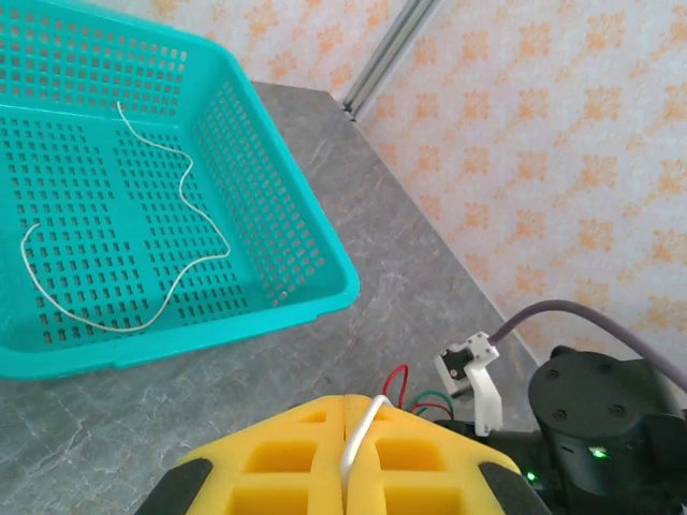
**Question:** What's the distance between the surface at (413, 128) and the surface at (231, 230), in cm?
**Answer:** 48.7 centimeters

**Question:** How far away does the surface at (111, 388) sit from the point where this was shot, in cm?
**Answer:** 30.6 centimeters

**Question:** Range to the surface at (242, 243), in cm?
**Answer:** 43.9 centimeters

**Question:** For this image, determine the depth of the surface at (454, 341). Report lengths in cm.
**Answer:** 55.3 centimeters

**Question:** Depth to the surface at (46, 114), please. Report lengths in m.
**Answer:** 0.416 meters

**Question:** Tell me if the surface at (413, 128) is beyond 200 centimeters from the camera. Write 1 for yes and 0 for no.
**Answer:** 0

